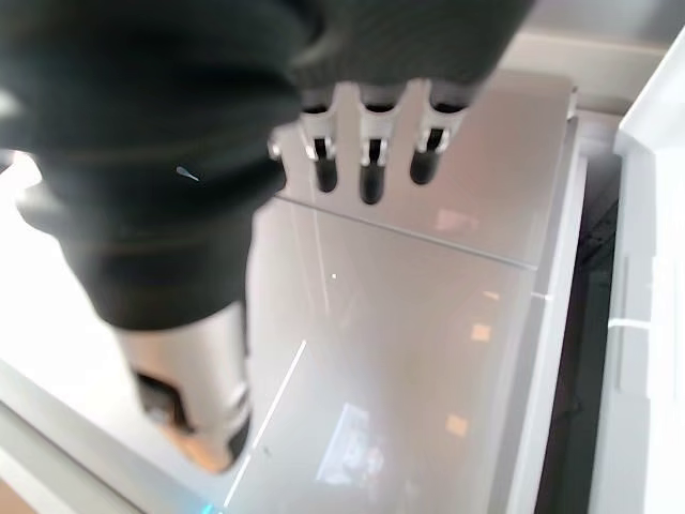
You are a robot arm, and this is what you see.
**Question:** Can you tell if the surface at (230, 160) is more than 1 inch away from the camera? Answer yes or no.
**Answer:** yes

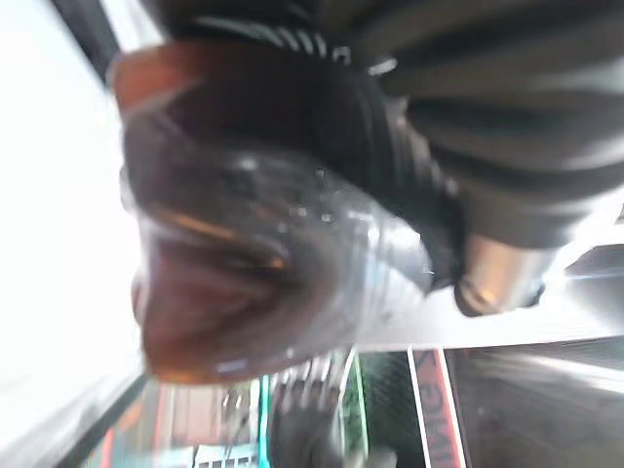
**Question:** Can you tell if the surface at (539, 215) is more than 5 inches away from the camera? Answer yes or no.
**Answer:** no

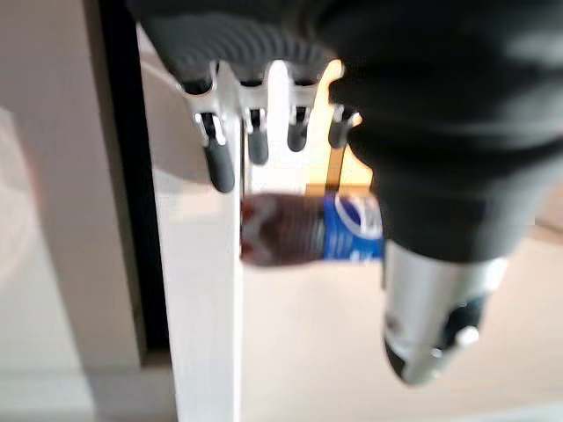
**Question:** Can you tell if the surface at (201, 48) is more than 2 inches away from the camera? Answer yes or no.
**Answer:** yes

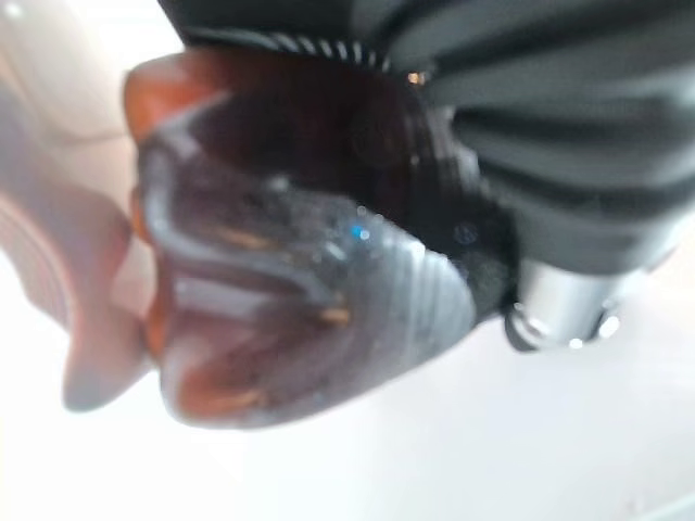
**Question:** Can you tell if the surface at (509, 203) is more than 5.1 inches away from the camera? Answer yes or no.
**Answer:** no

